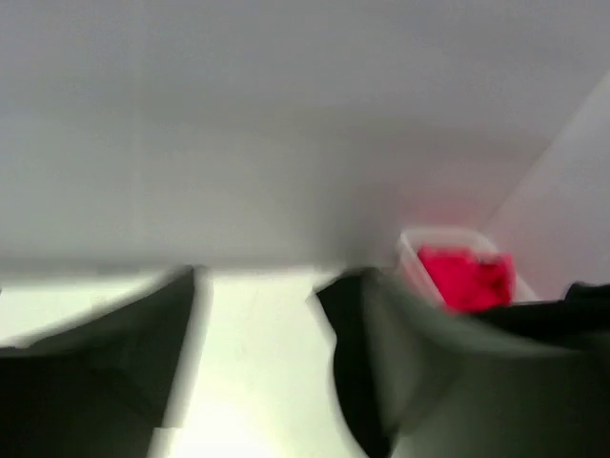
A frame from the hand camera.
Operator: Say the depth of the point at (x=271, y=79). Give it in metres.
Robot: That's 0.546 m.
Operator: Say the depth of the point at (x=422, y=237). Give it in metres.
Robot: That's 0.889 m.
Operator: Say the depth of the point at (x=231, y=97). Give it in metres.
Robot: That's 0.550 m.
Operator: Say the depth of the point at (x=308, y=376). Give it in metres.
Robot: That's 0.657 m.
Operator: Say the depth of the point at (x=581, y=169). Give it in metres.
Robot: That's 0.736 m.
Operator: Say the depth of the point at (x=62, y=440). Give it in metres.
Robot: That's 0.064 m.
